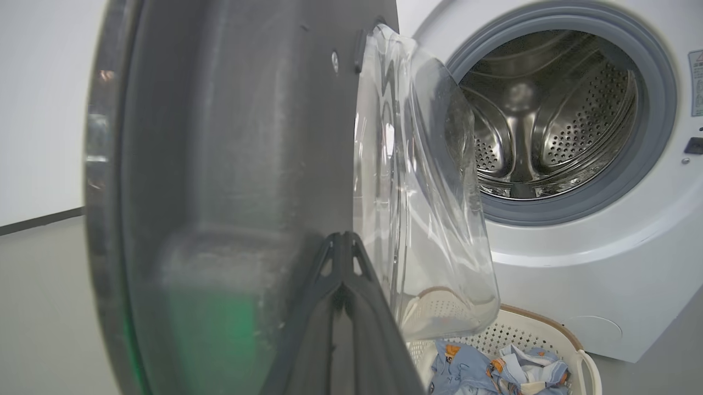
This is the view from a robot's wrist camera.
What depth does the camera see the point at (597,68) at, in cm?

52.5

What depth does the camera see the steel drum near (548,121) at, in cm?

62.5

What depth does the camera see the point at (604,181) at, in cm?

38.6

